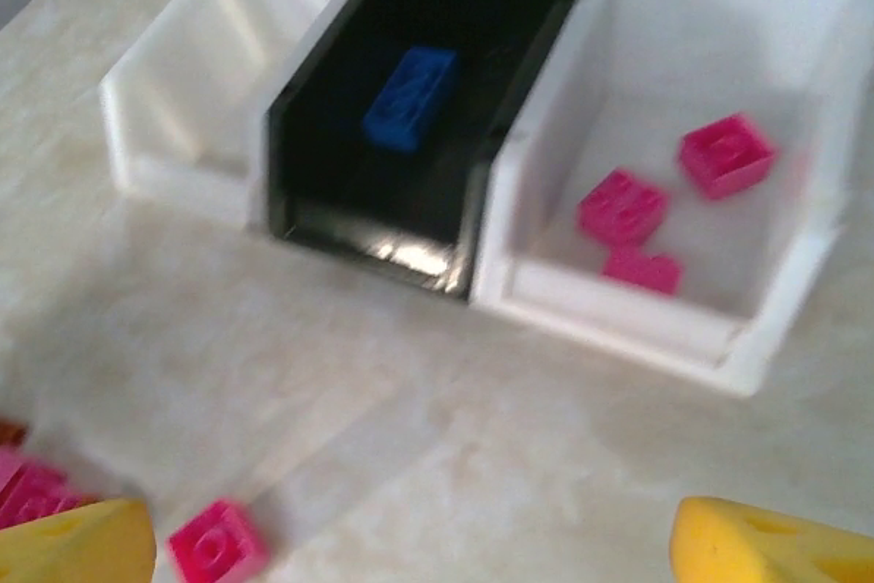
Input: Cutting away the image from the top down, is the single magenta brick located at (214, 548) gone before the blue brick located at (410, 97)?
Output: no
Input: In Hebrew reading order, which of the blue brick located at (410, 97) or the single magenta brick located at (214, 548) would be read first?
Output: the blue brick
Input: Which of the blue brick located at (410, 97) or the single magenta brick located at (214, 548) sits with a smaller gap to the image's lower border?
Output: the single magenta brick
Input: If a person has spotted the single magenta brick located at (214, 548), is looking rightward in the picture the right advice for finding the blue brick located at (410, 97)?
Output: yes
